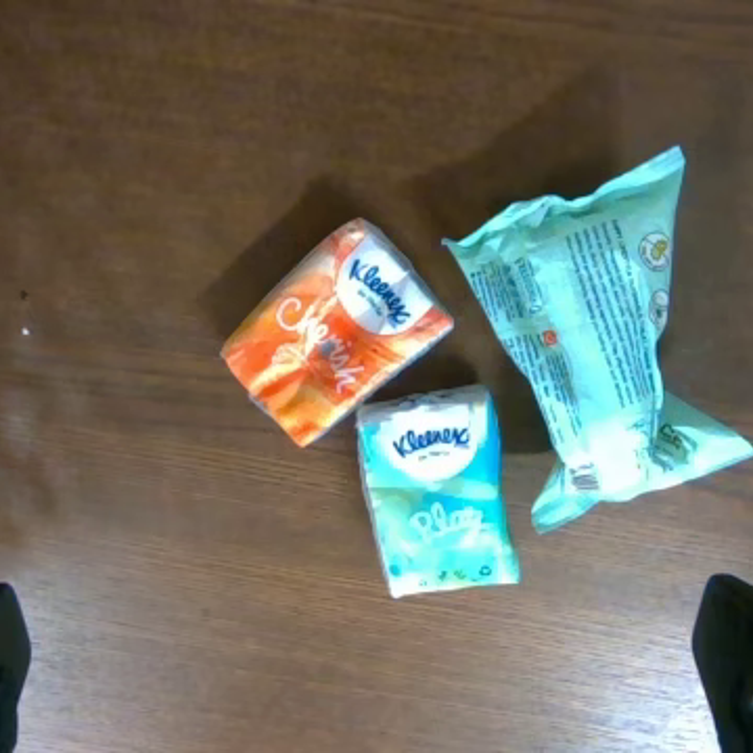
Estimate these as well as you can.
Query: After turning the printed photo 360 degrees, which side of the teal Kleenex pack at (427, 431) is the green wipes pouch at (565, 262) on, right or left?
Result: right
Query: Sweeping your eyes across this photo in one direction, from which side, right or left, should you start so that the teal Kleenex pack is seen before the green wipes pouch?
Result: left
